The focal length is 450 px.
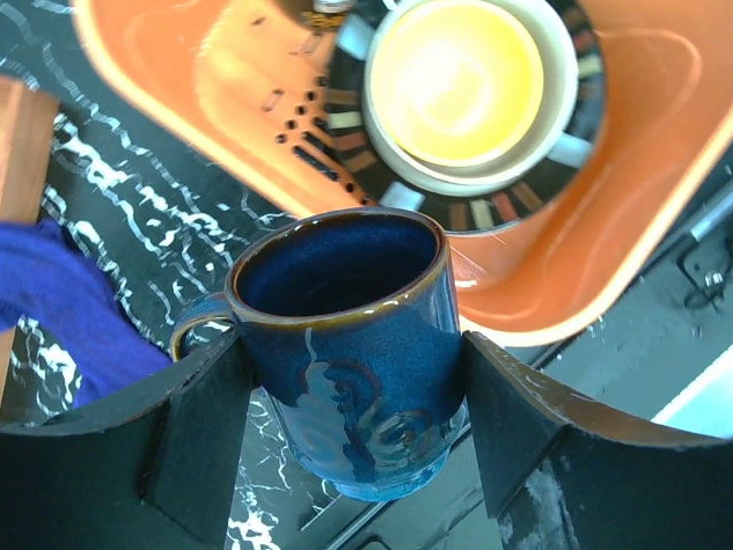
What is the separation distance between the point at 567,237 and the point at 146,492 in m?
0.370

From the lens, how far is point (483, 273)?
42.4 centimetres

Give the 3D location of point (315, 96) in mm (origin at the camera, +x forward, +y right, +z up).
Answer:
(414, -47, 163)

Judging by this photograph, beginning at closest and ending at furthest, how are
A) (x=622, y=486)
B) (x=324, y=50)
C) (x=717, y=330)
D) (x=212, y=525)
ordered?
(x=622, y=486) < (x=212, y=525) < (x=324, y=50) < (x=717, y=330)

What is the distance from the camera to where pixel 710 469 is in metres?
0.044

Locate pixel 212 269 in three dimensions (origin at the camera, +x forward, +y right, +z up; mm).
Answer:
(441, -150, 6)

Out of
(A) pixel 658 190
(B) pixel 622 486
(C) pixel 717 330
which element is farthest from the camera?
(C) pixel 717 330

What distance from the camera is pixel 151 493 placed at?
0.070m

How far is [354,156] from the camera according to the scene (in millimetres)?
369

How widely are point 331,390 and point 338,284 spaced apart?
0.194 ft

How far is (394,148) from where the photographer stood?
0.320 meters

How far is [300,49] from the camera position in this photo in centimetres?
40.9

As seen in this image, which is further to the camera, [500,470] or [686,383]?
[686,383]

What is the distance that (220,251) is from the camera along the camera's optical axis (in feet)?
1.444

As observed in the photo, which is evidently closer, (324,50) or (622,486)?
(622,486)

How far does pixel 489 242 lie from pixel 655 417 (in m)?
0.260

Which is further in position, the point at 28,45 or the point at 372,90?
the point at 28,45

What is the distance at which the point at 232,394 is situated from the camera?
0.111 metres

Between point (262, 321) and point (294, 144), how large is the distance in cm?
34.0

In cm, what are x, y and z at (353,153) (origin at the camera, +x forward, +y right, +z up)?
(36.9, -1.0, 9.9)

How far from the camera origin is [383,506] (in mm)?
460

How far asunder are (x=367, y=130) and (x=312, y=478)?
34.3 cm

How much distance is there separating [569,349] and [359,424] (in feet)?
1.310
